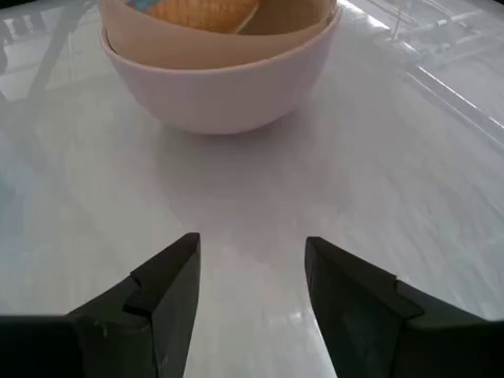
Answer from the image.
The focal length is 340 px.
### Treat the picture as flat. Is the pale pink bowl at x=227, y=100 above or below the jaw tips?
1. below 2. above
2.

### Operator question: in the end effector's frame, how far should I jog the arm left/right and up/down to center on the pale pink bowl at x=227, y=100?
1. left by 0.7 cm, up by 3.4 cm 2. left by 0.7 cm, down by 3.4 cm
1.

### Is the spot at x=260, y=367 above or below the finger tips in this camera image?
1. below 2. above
1.

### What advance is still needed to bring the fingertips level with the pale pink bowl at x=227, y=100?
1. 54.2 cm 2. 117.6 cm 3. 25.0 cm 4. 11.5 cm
4.

